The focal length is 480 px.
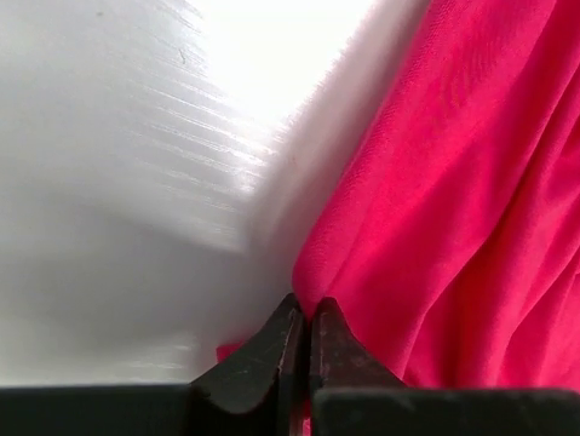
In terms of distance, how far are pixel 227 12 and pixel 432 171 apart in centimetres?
7.3

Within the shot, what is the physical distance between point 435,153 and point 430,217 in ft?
0.067

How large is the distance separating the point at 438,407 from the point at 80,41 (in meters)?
0.096

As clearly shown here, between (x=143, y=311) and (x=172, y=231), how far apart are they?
2.4 centimetres

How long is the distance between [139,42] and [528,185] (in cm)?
12.1

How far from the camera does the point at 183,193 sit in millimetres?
119

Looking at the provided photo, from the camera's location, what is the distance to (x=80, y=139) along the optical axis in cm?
10.5

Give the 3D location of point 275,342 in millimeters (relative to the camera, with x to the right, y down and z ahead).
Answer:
(-3, 27, 100)

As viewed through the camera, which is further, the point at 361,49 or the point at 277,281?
the point at 277,281

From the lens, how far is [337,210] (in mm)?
133

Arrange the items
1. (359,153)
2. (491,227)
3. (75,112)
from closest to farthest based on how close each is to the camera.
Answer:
(75,112) < (359,153) < (491,227)

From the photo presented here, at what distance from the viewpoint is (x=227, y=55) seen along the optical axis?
0.110 metres

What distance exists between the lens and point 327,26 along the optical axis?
11.6 centimetres

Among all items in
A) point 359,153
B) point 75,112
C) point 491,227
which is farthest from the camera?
point 491,227

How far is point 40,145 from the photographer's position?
0.103 meters

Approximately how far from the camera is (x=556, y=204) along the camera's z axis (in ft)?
0.511

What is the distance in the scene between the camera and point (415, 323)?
0.150 meters

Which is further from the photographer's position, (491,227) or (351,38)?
(491,227)

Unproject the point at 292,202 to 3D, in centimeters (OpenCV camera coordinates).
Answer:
(0.1, -0.4, 13.3)

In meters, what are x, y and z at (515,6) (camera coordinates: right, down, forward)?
(0.062, -0.058, 0.128)

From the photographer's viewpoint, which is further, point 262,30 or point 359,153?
point 359,153

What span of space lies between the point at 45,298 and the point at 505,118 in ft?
0.450

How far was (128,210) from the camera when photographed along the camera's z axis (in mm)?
116
